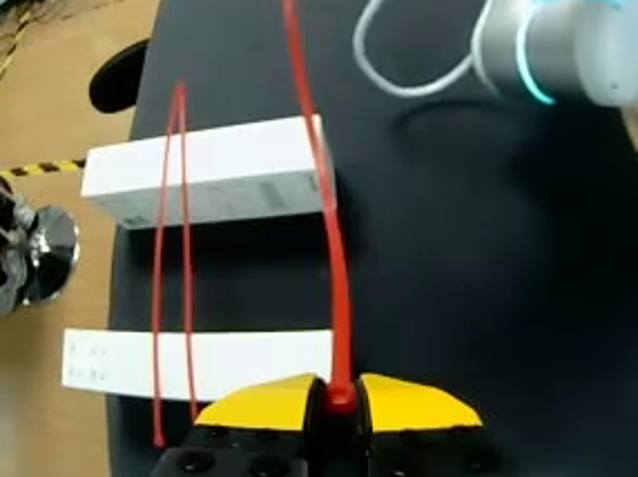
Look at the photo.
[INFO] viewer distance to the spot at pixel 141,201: 51 centimeters
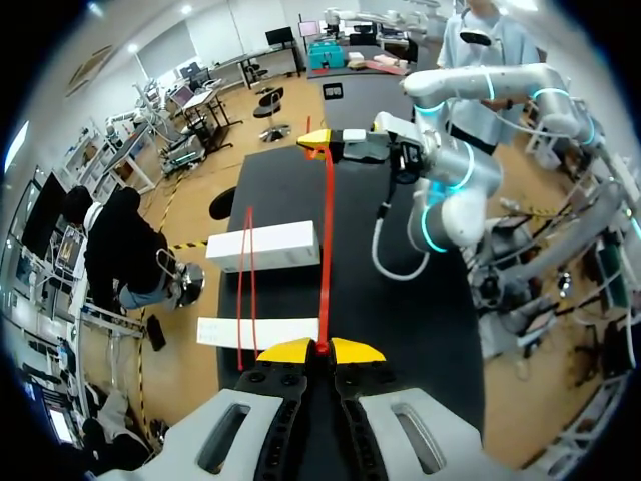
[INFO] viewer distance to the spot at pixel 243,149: 215 centimeters
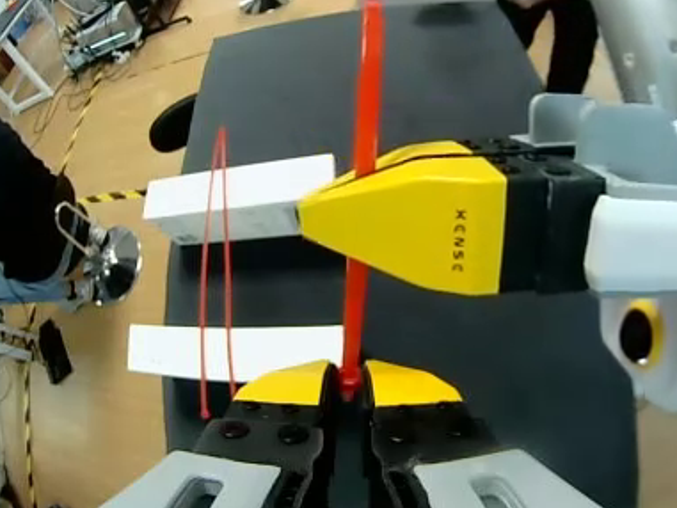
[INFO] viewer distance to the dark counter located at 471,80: 61 centimeters
